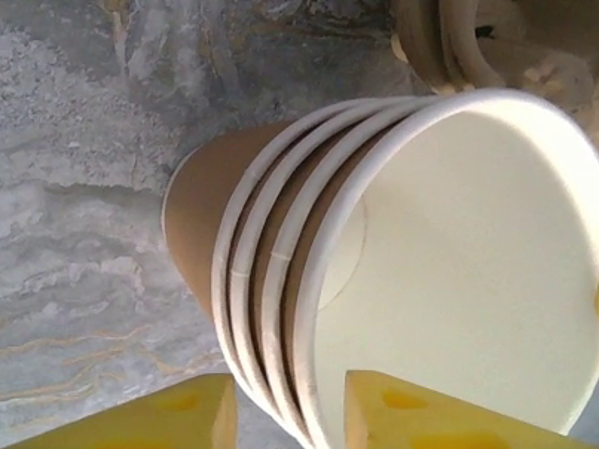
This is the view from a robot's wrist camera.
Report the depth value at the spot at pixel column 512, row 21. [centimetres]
Roughly 25.2 cm.
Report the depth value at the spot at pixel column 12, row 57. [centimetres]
Depth: 18.4 cm.
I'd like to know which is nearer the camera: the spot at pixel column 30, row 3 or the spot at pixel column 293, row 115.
That would be the spot at pixel column 30, row 3.
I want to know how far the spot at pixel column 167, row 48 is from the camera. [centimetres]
Looks like 20.7 cm.
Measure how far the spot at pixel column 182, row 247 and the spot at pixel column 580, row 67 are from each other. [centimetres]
Roughly 16.1 cm.
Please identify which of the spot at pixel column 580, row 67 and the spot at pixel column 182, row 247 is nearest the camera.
The spot at pixel column 182, row 247 is closest.
